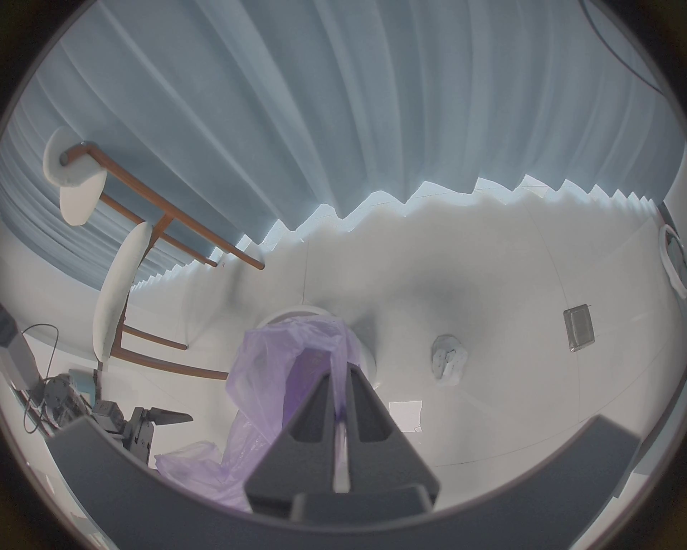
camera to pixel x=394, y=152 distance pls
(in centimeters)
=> 41.9 centimeters
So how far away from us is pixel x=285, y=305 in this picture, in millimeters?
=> 598 millimeters
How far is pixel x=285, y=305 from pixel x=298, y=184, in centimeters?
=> 40.7 centimeters
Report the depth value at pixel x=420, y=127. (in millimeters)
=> 385 millimeters
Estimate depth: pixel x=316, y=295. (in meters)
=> 0.577 meters
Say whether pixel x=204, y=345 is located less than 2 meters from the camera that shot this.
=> yes
